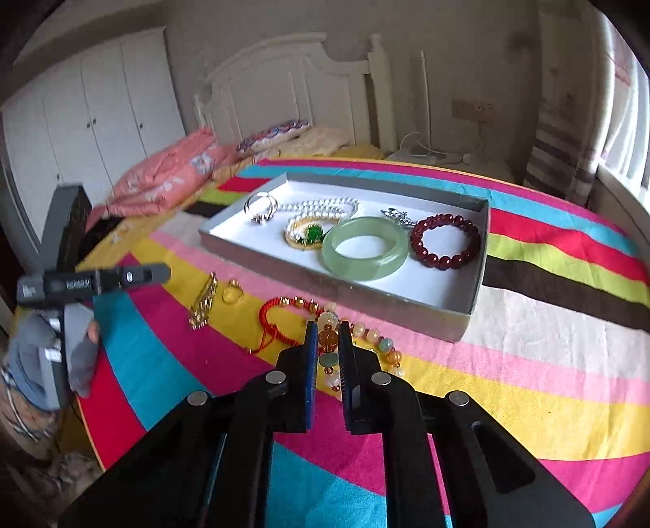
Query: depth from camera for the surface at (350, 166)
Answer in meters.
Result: It's 0.435 meters away.
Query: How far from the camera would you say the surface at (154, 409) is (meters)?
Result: It's roughly 0.137 meters from the lens.
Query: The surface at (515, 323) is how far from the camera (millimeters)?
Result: The camera is 147 millimeters from the surface at (515, 323).
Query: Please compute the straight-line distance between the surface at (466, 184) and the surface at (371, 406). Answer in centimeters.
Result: About 37.1 centimeters, straight-line.
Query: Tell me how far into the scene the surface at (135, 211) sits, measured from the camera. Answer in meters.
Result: Around 1.003 meters.
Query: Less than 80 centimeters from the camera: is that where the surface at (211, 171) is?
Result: no
